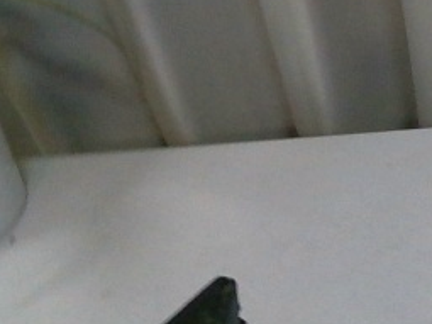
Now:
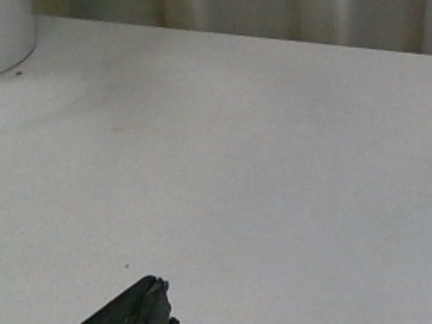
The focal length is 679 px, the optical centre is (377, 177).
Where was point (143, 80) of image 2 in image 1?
[130, 220]
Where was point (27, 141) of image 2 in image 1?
[21, 322]
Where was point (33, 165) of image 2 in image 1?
out of view
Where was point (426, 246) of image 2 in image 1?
out of view
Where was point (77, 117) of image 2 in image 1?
[67, 282]
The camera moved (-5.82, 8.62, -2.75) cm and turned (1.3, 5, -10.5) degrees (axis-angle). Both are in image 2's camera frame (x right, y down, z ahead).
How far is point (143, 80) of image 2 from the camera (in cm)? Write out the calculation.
In image 1: (130, 220)
Lens distortion: small
Corrected for the turn = (130, 220) rotated by (-1.3, -5, 10.5) degrees = (55, 184)
Shift in y = 184 - 80 = 104 px
Pixels from centre = 184 - 177 = 7 px
Depth = (focal length * move down - pixels from centre * move ahead) / shift = (679 * 8.62 - 7 * (-2.75)) / 104 = (5852.98 - (-19.25)) / 104 = 5872.23 / 104 = 56.5 cm
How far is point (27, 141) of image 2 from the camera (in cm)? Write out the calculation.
In image 1: (21, 322)
Lens distortion: small
Corrected for the turn = (21, 322) rotated by (-1.3, -5, 10.5) degrees = (-83, 269)
Shift in y = 269 - 141 = 128 px
Pixels from centre = 269 - 177 = 92 px
Depth = (focal length * move down - pixels from centre * move ahead) / shift = (679 * 8.62 - 92 * (-2.75)) / 128 = (5852.98 - (-253)) / 128 = 6105.98 / 128 = 47.7 cm
